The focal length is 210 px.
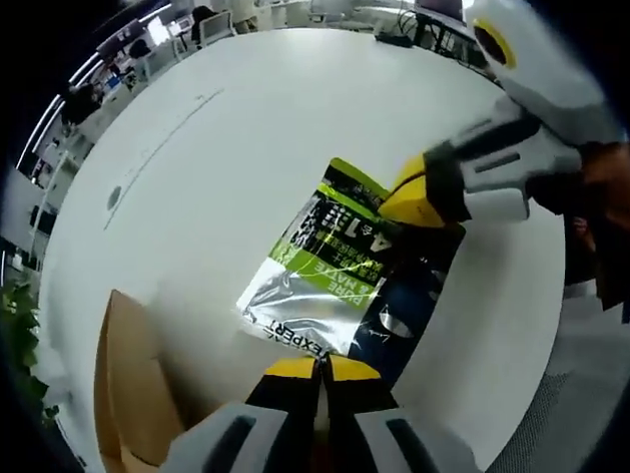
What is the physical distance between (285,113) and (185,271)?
192mm

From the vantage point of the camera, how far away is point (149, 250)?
16.6 centimetres

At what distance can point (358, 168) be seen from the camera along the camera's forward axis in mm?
171

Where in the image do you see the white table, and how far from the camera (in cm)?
(244, 148), 19.4 cm

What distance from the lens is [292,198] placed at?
16.5 cm

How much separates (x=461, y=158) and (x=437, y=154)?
1.9 centimetres

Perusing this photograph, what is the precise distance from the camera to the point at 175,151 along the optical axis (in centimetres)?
21.4

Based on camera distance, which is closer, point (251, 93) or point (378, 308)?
point (378, 308)

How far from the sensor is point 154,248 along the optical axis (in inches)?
6.51

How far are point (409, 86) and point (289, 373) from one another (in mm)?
348

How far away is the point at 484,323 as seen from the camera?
0.375ft

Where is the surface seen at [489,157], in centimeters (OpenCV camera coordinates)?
(8.3, -4.1, 7.1)

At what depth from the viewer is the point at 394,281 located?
0.129 metres

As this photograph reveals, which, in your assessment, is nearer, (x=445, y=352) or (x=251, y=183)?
(x=445, y=352)

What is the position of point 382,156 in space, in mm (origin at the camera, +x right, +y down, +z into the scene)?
(59, -73, 175)

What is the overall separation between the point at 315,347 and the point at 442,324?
91 millimetres

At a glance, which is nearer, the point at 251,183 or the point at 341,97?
the point at 251,183

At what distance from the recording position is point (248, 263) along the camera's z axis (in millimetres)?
150
